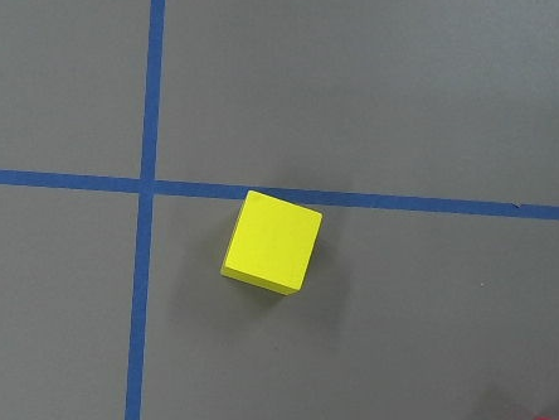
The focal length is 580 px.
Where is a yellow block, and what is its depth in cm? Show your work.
Location: (275, 233)
Edges: (234, 231), (310, 255)
Apparent size = sqrt((310 - 234)^2 + (255 - 231)^2) = 80 px
Actual size ≈ 4.9 cm
Depth = focal length * actual size / apparent size = 580 * 4.9 / 80 = 35.5 cm
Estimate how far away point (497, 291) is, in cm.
42.0
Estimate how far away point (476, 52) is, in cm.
43.3
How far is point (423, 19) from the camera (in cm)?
43.2
